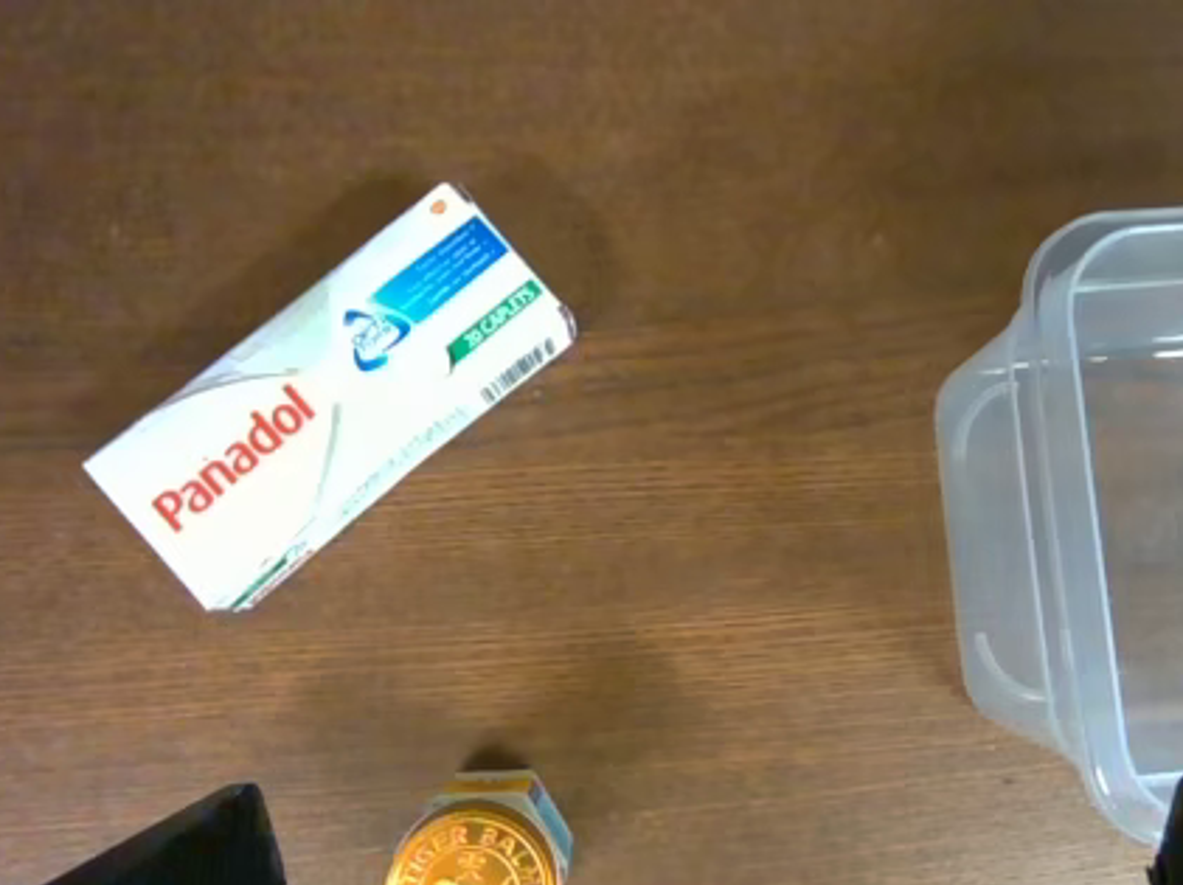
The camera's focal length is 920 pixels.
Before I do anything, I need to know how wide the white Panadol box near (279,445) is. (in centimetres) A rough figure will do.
around 5 cm

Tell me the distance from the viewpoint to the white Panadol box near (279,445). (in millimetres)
around 233 mm

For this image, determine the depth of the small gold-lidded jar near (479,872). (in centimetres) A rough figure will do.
around 21 cm

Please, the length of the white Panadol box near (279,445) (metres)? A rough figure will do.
around 0.12 m

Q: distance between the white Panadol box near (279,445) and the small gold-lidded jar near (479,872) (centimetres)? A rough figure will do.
around 12 cm

